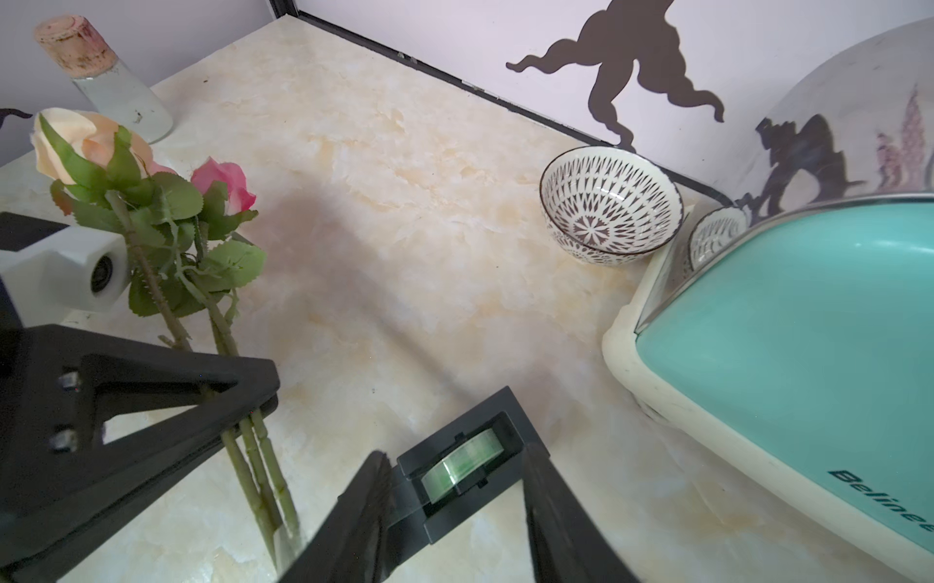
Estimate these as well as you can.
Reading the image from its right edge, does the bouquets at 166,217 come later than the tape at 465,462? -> yes
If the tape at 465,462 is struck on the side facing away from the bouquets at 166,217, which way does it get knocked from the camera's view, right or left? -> left
